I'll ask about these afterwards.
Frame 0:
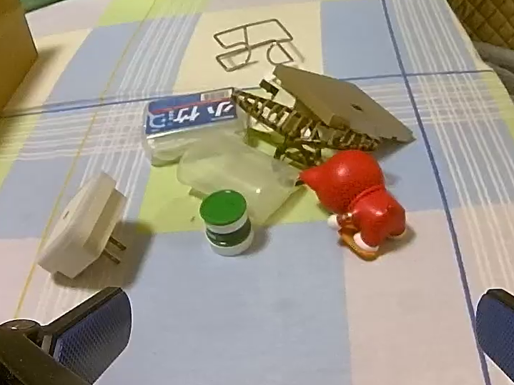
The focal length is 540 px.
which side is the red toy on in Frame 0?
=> right
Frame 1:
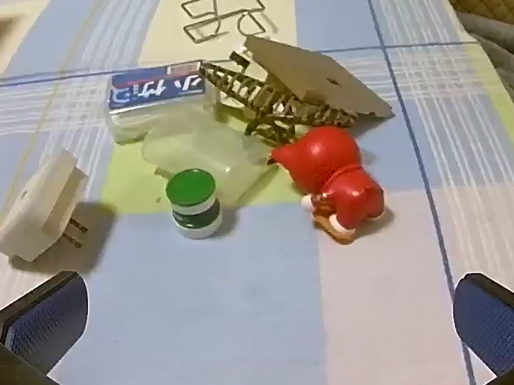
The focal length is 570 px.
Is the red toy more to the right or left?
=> right
